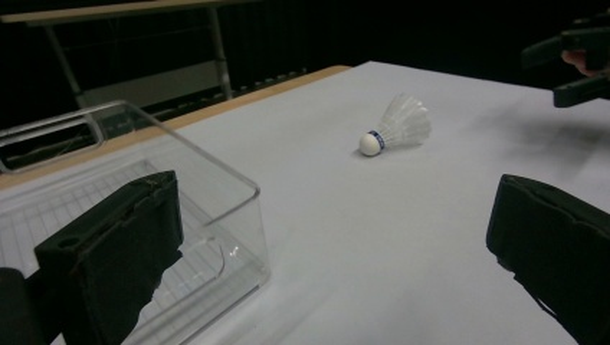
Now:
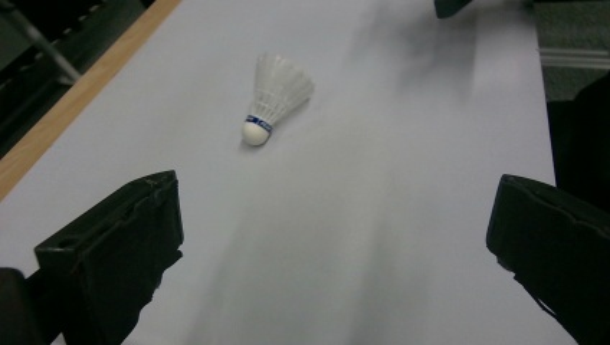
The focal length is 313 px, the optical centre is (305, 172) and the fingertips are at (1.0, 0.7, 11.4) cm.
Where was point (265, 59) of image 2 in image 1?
[401, 97]
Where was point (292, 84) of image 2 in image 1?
[415, 119]
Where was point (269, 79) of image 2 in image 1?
[398, 110]
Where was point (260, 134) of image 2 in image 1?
[375, 145]
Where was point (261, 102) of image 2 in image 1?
[384, 124]
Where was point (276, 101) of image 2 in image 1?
[397, 127]
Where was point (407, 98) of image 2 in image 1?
[508, 163]
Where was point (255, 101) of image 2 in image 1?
[380, 123]
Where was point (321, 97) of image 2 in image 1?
[432, 145]
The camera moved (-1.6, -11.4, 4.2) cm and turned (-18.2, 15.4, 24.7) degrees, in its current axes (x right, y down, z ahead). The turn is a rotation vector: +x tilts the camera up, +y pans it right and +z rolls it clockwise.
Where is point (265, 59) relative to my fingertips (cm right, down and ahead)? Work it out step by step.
Match in image 1: (401, 97)
Lens distortion: small
Corrected for the turn = (401, 97) rotated by (18.2, -15.4, -24.7) degrees = (256, -35)
Parallax in y = -35 − 59 = -94 px
Pixels from centre = -35 − 172 = -207 px
Depth = (focal length × move down − pixels from centre × move ahead) / parallax = (313 × (-11.4) − (-207) × 4.2) / (-94) = (-3568.2 − (-869.4)) / (-94) = -2698.8 / (-94) = 28.7 cm
Right of the camera = (x − centre x) × depth / focal length = (265 − 305) × 28.7 / 313 = -3.7 cm
Down from the camera = (y − centre y) × depth / focal length = (59 − 172) × 28.7 / 313 = -10.4 cm
From the fingertips = (right, down, depth) − fingertips = (-3.7, -10.4, 28.7) − (1.0, 0.7, 11.4) = (-4.7, -11.1, 17.3) cm
Is that point where the fingertips would close? no
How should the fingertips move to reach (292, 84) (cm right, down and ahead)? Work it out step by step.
Match in image 1: (415, 119)
Lens distortion: small
Corrected for the turn = (415, 119) rotated by (18.2, -15.4, -24.7) degrees = (280, -13)
Parallax in y = -13 − 84 = -97 px
Pixels from centre = -13 − 172 = -185 px
Depth = (focal length × move down − pixels from centre × move ahead) / parallax = (313 × (-11.4) − (-185) × 4.2) / (-97) = (-3568.2 − (-777)) / (-97) = -2791.2 / (-97) = 28.8 cm
Right of the camera = (x − centre x) × depth / focal length = (292 − 305) × 28.8 / 313 = -1.2 cm
Down from the camera = (y − centre y) × depth / focal length = (84 − 172) × 28.8 / 313 = -8.1 cm
From the fingertips = (right, down, depth) − fingertips = (-1.2, -8.1, 28.8) − (1.0, 0.7, 11.4) = (-2.2, -8.8, 17.4) cm
Is that point where the fingertips would close? no
